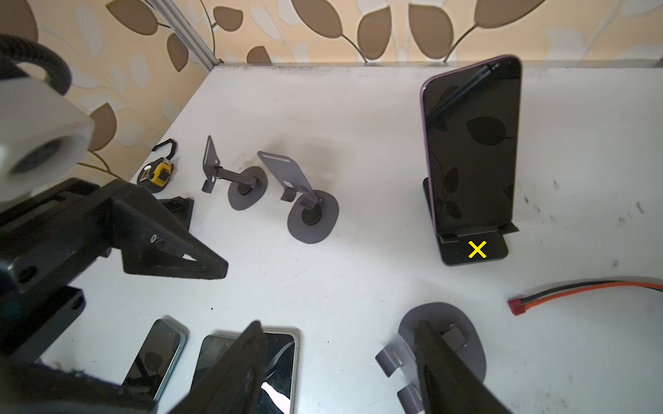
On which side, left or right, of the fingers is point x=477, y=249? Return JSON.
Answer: {"value": "right"}
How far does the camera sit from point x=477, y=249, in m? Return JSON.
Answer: {"value_m": 0.27}
